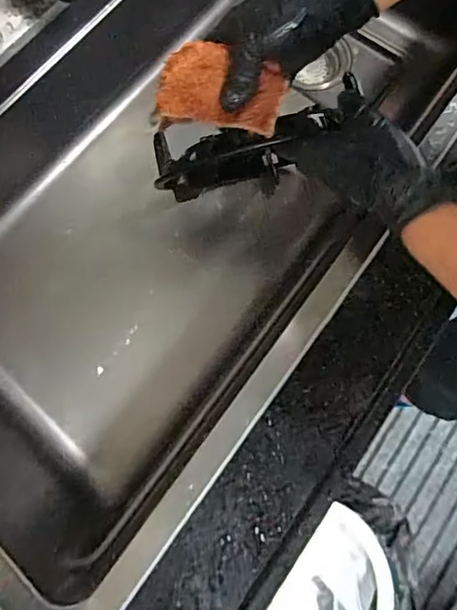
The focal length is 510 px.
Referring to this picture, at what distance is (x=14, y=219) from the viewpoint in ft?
2.019

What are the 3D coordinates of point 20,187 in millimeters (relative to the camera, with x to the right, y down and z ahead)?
(-259, -151, 602)

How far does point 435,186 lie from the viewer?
419 mm

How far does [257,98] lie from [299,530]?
303 millimetres

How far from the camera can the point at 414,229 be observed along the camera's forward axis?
33.6 centimetres

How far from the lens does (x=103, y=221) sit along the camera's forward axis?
666 millimetres

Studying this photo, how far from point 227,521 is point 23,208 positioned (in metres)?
0.426

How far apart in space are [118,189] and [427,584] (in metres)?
0.904

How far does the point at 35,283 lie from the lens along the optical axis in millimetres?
631

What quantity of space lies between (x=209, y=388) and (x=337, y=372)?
19.8 centimetres

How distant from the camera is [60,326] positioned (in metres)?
0.635

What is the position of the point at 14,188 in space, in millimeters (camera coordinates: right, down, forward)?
(-264, -149, 598)

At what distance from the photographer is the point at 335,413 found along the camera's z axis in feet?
1.335

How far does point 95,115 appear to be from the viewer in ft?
1.979

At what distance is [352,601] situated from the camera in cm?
89.9

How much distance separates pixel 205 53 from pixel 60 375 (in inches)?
15.90

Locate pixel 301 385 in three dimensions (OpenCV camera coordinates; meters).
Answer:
(0.052, 0.048, 0.408)
